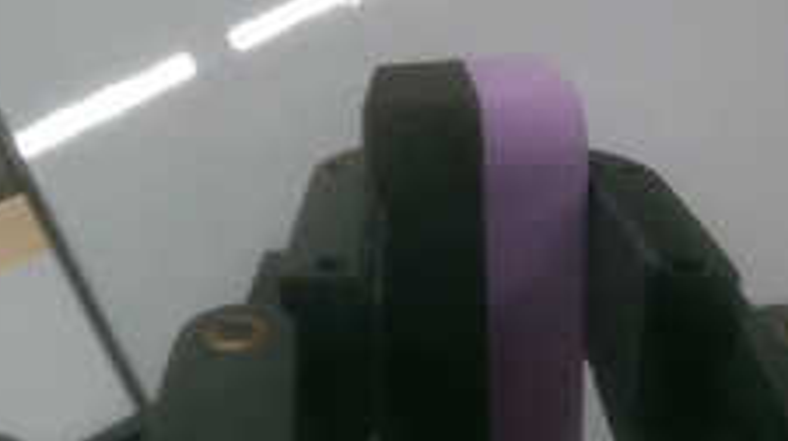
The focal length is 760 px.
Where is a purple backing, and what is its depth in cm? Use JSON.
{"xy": [527, 96], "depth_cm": 9.4}
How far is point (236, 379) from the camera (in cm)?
6.5
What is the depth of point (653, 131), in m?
0.221
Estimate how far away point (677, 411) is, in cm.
7.8
